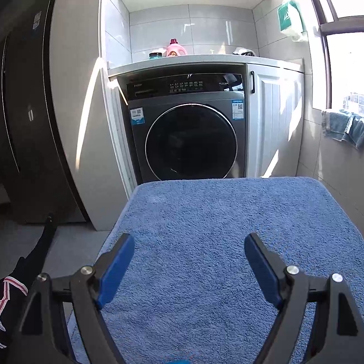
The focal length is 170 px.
From the camera, how far is the blue-towelled worktop @ 220,224? Answer in cm.
34.0 cm.
From the camera, how far is the point at 292,216? Answer in cm.
32.6 cm.
From the camera, how far is the point at 69,188? Answer in cm.
93.4 cm.
From the camera, how far is the point at 199,248? Answer in cm.
29.6 cm.
From the camera, how far is the point at 188,250? Answer in cm.
29.5 cm.
